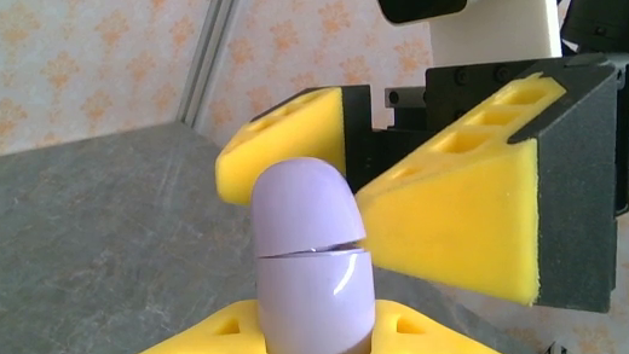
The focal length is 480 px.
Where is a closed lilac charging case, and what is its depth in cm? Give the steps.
Location: (309, 274)
Edges: (256, 292), (373, 283)
Apparent size = sqrt((373 - 256)^2 + (292 - 283)^2) = 117 px
Real size ≈ 1.9 cm
Distance from the camera = focal length * real size / apparent size = 480 * 1.9 / 117 = 7.8 cm
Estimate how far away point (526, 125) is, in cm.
9.9
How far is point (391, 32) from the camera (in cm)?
72.2
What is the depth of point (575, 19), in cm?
20.4
